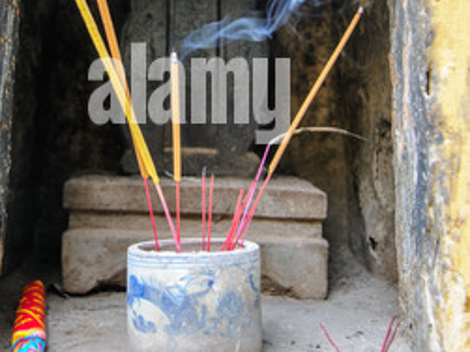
The burning incense stick @ x=85, y=14 has a depth from the camera of seventy-one centimetres.
The straight-line distance between the burning incense stick @ x=85, y=14 and the blue and white pot @ x=193, y=306 is twenty-six centimetres.
Out of point x=195, y=199 and point x=197, y=313, closest to the camera is point x=197, y=313.
The straight-line distance between point x=195, y=214 and point x=300, y=264 is fourteen centimetres.
The distance between the lens and the blue and white pot is seventy-three centimetres.
The distance of point x=195, y=199 from point x=197, y=313 is about twenty-nine centimetres.
